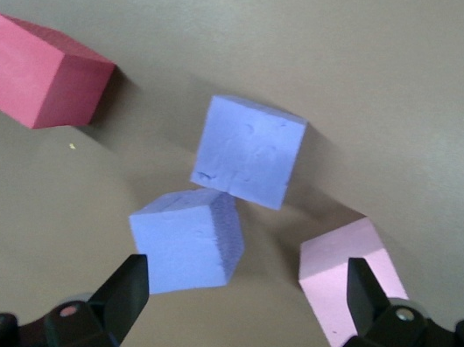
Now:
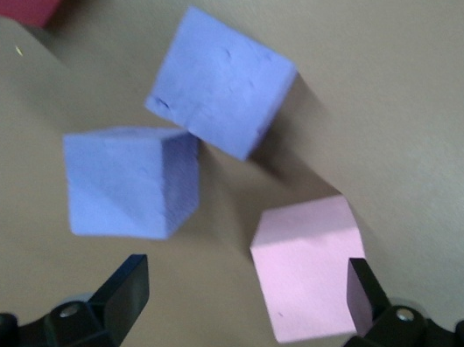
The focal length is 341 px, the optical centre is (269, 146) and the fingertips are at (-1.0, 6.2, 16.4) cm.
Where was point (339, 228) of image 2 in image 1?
[368, 249]
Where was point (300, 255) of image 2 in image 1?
[341, 279]
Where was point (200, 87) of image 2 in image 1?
[232, 158]
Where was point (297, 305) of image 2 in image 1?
[347, 322]
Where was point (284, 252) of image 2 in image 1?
[327, 278]
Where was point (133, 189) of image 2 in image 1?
[193, 249]
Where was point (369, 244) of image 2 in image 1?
[398, 255]
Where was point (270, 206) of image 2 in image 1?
[306, 238]
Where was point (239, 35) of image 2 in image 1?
[257, 112]
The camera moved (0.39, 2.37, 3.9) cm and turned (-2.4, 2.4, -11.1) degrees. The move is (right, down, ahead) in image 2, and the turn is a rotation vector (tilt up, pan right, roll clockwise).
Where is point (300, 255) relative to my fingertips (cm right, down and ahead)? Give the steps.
In image 1: (341, 279)
Lens distortion: small
Corrected for the turn = (341, 279) rotated by (2.4, -2.4, 11.1) degrees = (300, 272)
Shift in y = 272 - 255 = 17 px
Pixels from centre = 272 - 146 = 126 px
Depth = (focal length * move down - pixels from centre * move ahead) / shift = (341 * 2.37 - 126 * 3.9) / 17 = (808.17 - 491.4) / 17 = 316.77 / 17 = 18.6 cm
Right of the camera = (x - centre x) * depth / focal length = (300 - 269) * 18.6 / 341 = 1.7 cm
Down from the camera = (y - centre y) * depth / focal length = (255 - 146) * 18.6 / 341 = 5.9 cm
From the fingertips = (right, down, depth) - fingertips = (1.7, 5.9, 18.6) - (-1.0, 6.2, 16.4) = (2.7, -0.3, 2.2) cm
If I closed now, would that point be between the fingertips? no
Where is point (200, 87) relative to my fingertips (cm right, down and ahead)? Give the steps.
In image 1: (232, 158)
Lens distortion: small
Corrected for the turn = (232, 158) rotated by (2.4, -2.4, 11.1) degrees = (217, 135)
Shift in y = 135 - 87 = 48 px
Pixels from centre = 135 - 146 = -11 px
Depth = (focal length * move down - pixels from centre * move ahead) / shift = (341 * 2.37 - (-11) * 3.9) / 48 = (808.17 - (-42.9)) / 48 = 851.07 / 48 = 17.7 cm
Right of the camera = (x - centre x) * depth / focal length = (200 - 269) * 17.7 / 341 = -3.6 cm
Down from the camera = (y - centre y) * depth / focal length = (87 - 146) * 17.7 / 341 = -3.1 cm
From the fingertips = (right, down, depth) - fingertips = (-3.6, -3.1, 17.7) - (-1.0, 6.2, 16.4) = (-2.6, -9.3, 1.3) cm
If I closed now, would that point be between the fingertips? no
